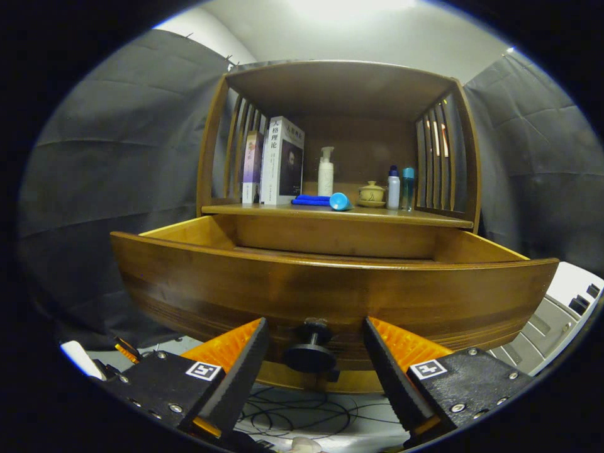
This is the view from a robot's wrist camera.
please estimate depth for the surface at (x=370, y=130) 627 mm
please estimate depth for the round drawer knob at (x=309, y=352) 110 mm
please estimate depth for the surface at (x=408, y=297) 129 mm
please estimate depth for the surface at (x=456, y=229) 322 mm
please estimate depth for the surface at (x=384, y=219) 324 mm
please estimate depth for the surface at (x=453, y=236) 332 mm
